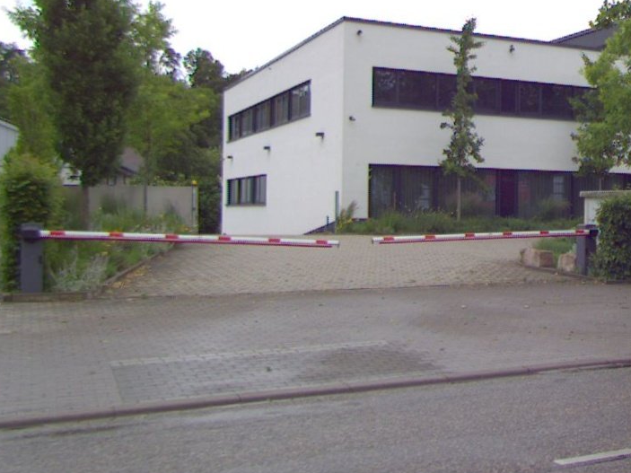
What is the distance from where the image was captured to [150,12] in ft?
81.9

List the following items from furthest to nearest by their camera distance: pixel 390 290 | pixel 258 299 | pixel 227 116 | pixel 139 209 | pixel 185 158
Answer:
pixel 185 158
pixel 227 116
pixel 139 209
pixel 390 290
pixel 258 299

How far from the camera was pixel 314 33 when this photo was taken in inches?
1340

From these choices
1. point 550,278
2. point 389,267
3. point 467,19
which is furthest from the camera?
point 467,19

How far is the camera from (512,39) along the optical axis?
3305 centimetres

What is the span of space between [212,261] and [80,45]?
4.84m

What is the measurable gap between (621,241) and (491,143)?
16.6 meters

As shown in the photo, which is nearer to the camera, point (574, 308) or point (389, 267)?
point (574, 308)

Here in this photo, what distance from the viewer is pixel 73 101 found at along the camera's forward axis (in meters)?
19.0

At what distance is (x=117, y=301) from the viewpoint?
13933mm

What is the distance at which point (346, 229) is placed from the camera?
28623mm

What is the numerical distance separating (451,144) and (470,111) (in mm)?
2856

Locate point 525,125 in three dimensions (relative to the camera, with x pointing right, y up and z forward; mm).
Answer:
(8027, 4134, 33313)

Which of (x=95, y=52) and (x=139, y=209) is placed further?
(x=139, y=209)

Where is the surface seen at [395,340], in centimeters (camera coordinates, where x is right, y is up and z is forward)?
(93, -116, 1035)

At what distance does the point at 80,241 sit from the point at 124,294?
154 inches

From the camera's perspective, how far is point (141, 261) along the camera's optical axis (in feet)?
63.0

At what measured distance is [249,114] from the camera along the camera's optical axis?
147ft

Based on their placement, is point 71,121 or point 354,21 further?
point 354,21

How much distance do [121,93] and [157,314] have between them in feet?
27.1

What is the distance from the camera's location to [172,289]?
15135 millimetres

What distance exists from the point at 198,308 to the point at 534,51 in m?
23.8

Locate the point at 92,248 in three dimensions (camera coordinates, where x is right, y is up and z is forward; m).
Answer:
(-3.96, -0.18, 17.88)
